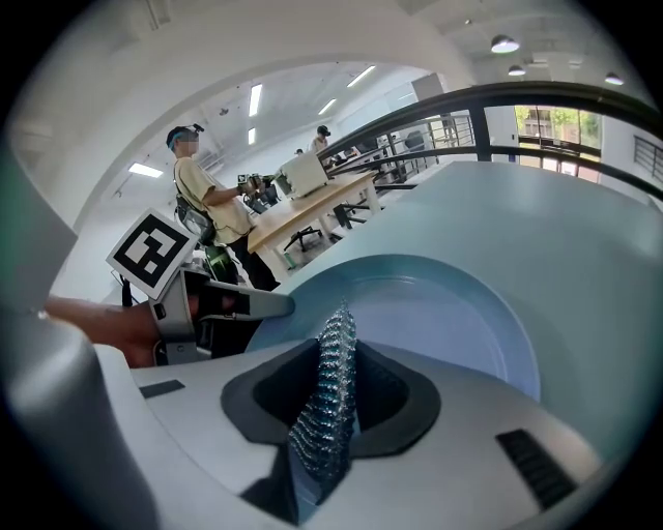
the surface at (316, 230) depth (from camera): 246.2 cm
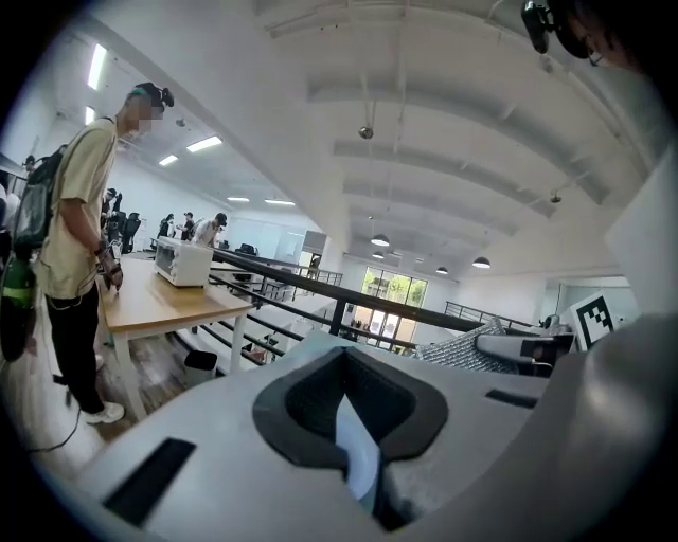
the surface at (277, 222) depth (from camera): 577.4 cm
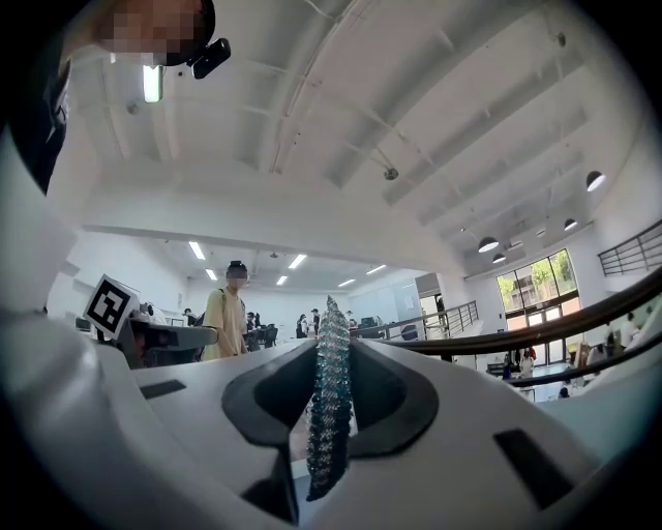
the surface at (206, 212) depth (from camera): 161.5 cm
